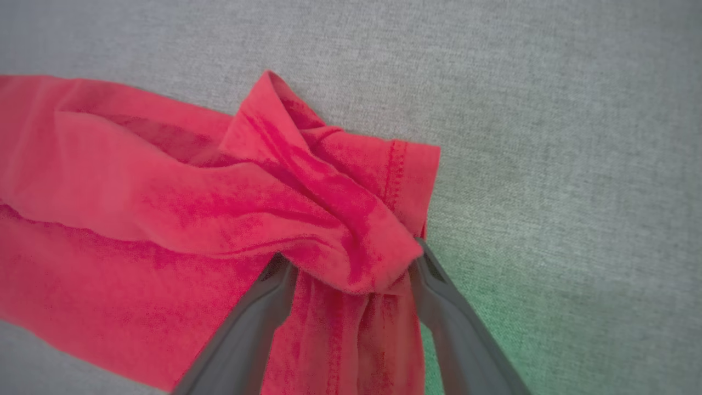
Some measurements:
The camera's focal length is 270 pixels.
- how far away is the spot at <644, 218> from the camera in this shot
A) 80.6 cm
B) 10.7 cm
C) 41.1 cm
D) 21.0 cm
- B
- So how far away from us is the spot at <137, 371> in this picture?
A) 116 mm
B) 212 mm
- A
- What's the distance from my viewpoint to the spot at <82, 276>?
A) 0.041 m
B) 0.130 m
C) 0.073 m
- B
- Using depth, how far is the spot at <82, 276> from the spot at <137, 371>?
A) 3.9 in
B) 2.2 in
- B
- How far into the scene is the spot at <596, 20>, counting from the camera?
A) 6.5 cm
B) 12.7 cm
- B
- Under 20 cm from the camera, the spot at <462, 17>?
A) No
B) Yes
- B
